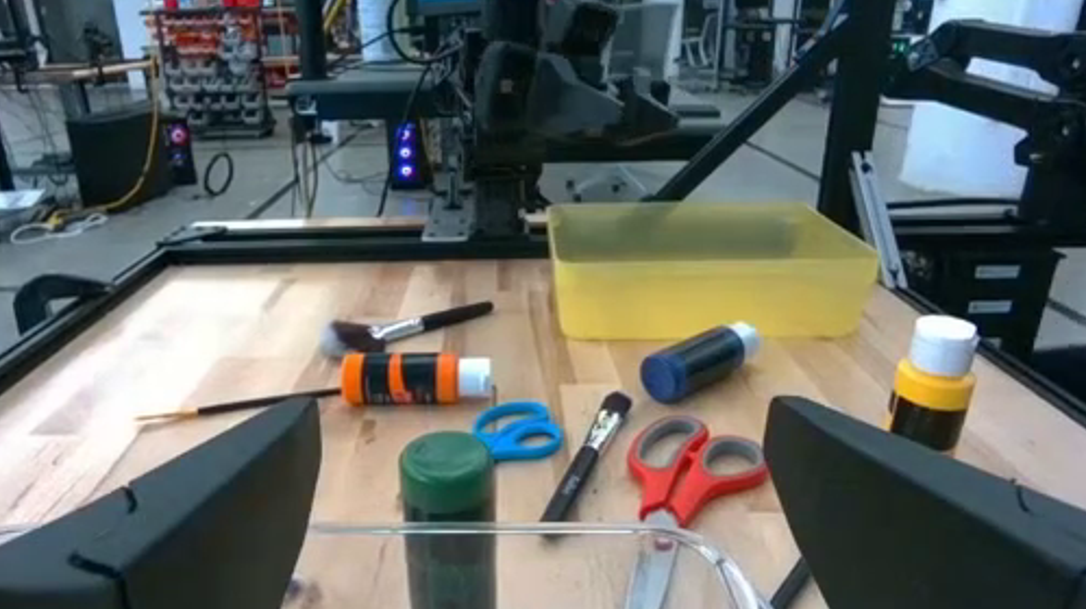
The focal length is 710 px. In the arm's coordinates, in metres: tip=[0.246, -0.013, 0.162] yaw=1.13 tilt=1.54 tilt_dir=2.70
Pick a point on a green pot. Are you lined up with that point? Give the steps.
Green pot: pixel (445, 525)
Spot straight below the gripper: below the picture
Offset right in the picture: about -0.026 m
Offset up in the picture: about 0.103 m
Picture right, in the arm's axes = (cos(yaw), sin(yaw)) = (cos(1.13), sin(1.13)) = (0.427, 0.904)
Picture up, in the arm's axes = (-sin(yaw), cos(yaw)) = (-0.904, 0.427)
Move = offset right * picture right + offset up * picture up = -0.026 * (0.427, 0.904) + 0.103 * (-0.904, 0.427) = (-0.104, 0.020) m
New position = tip + move = (0.246, -0.013) + (-0.104, 0.020) = (0.142, 0.007) m
Length of the move = sqrt((-0.104)^2 + 0.020^2) = 0.106 m
Lined up (within 0.02 m)? 0.106 >= 0.02, so no
